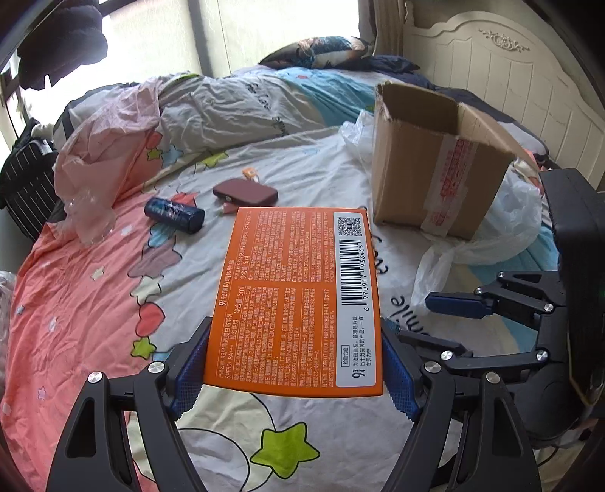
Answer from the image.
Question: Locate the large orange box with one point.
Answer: column 298, row 299

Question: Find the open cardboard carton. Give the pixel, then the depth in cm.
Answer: column 435, row 167, 20.0 centimetres

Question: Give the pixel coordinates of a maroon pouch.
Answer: column 243, row 191

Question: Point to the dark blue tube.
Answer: column 173, row 214

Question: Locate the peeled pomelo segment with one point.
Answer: This image doesn't seem to have a peeled pomelo segment in it.

